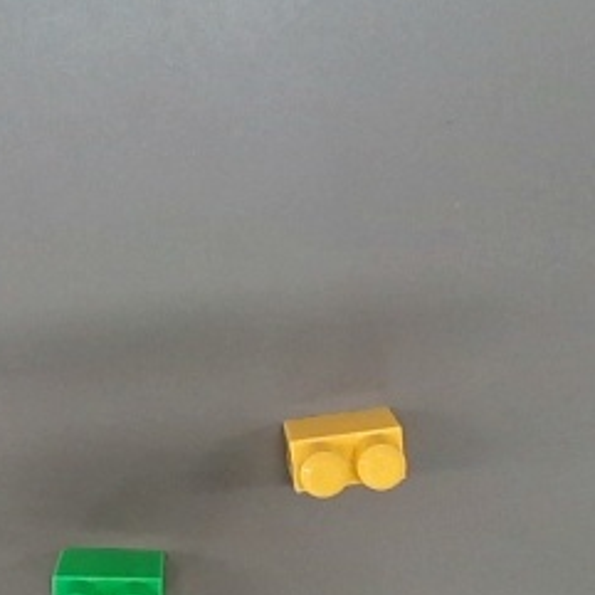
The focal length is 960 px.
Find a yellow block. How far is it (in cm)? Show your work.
Location: (339, 453)
Endpoints: (290, 460), (403, 446)
Size in pixels = sqrt((403 - 290)**2 + (460 - 446)**2) = 114 px
Real size ~ 6.1 cm
Depth = focal length * real size / size in pixels = 960 * 6.1 / 114 = 51.4 cm
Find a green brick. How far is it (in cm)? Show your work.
Location: (112, 588)
Endpoints: (53, 593), (164, 593)
Size in pixels = 164 - 53 = 111 px
Real size ~ 6.3 cm
Depth = focal length * real size / size in pixels = 960 * 6.3 / 111 = 54.5 cm
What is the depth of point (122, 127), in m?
0.527
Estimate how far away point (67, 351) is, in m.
0.553
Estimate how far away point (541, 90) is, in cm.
52.1
